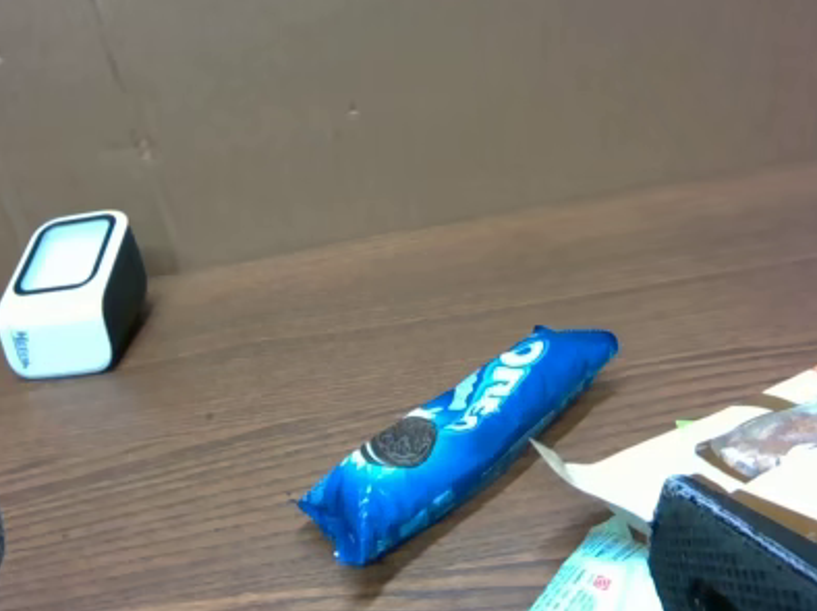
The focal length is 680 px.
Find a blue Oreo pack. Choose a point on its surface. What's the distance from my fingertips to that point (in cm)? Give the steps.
Where the fingertips would meet: at (319, 510), depth ≈ 9.5 cm
Blue Oreo pack: at (448, 446), depth ≈ 31.6 cm
Ahead = object depth - fingertip depth = 31.6 - 9.5 = 22.1 cm
Right of the fingertips ≈ 6.0 cm
Down from the fingertips ≈ 5.1 cm
Straight-line distance = √(ahead² + right² + down²) = √(22.1² + 6.0² + 5.1²) = 23.5 cm
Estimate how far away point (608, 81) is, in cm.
57.6
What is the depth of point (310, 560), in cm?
31.6
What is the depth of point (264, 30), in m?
0.567
